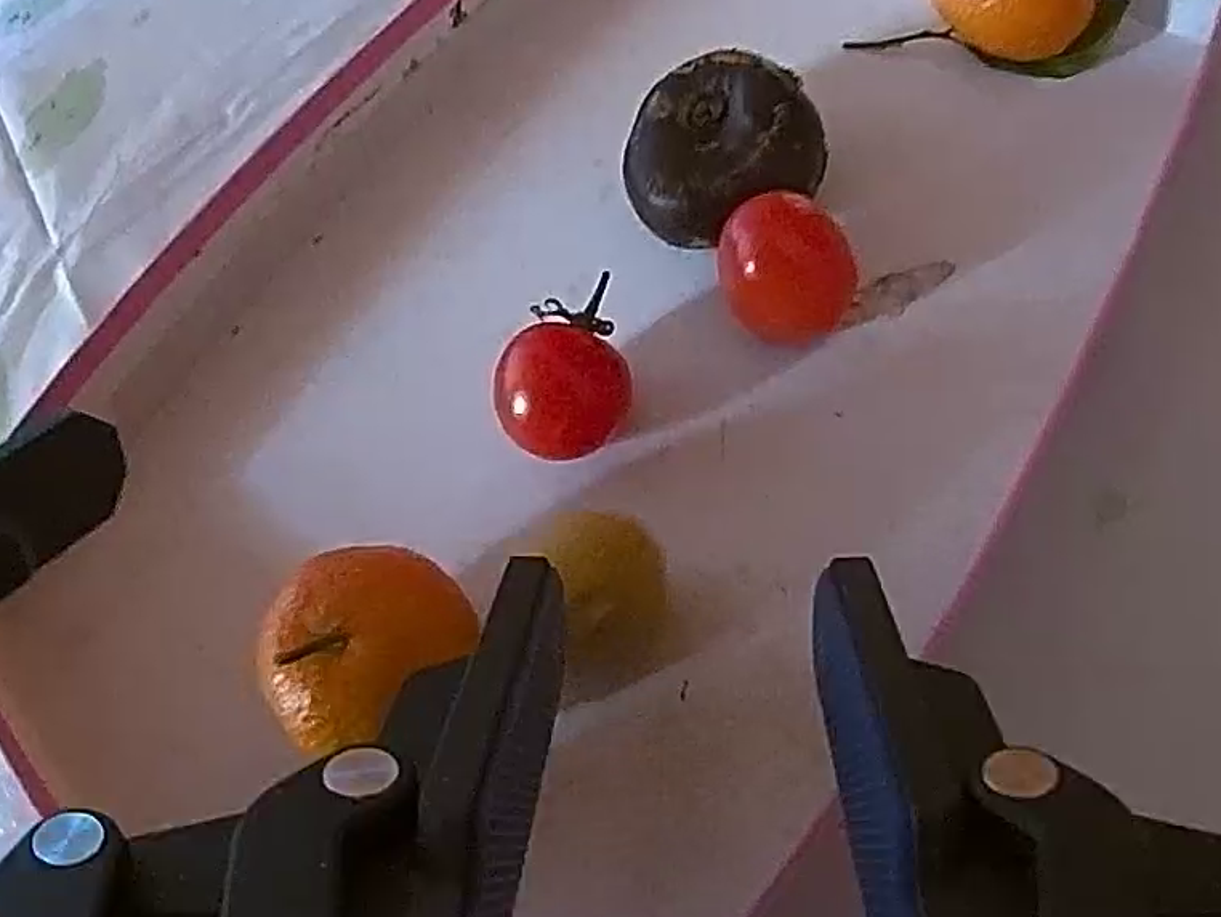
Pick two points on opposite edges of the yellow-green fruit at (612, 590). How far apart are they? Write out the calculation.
Real span ≈ 2.4 cm
Edges: (579, 508), (633, 640)
Apparent span = √((633 − 579)² + (640 − 508)²) = 143 px
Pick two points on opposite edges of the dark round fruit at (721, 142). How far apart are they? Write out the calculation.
Real span ≈ 4.2 cm
Edges: (627, 190), (809, 98)
Apparent span = √((809 − 627)² + (190 − 98)²) = 204 px
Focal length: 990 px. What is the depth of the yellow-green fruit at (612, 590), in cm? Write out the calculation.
Distance = focal length × real span ÷ apparent span = 990 × 2.4 ÷ 143 = 16.6 cm
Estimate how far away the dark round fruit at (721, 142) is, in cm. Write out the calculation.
Distance = focal length × real span ÷ apparent span = 990 × 4.2 ÷ 204 = 20.4 cm
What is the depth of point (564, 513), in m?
0.18
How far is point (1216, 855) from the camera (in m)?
0.07
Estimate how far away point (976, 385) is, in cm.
18.2
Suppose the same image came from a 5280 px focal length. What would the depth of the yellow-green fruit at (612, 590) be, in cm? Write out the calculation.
Distance = focal length × real span ÷ apparent span = 5280 × 2.4 ÷ 143 = 88.6 cm
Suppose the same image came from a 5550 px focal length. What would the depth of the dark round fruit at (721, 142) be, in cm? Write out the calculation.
Distance = focal length × real span ÷ apparent span = 5550 × 4.2 ÷ 204 = 114.3 cm
